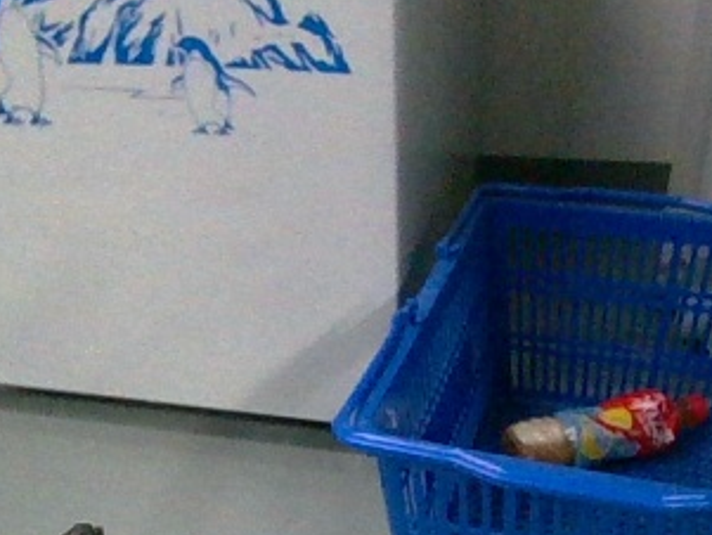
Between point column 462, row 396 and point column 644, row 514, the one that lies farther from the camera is point column 462, row 396.
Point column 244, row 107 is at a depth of 783mm.
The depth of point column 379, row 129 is 766mm.
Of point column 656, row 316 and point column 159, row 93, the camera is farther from point column 656, row 316.
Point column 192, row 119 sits 799mm from the camera.
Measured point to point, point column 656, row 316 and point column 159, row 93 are 516mm apart.
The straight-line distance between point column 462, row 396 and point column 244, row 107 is 311mm.
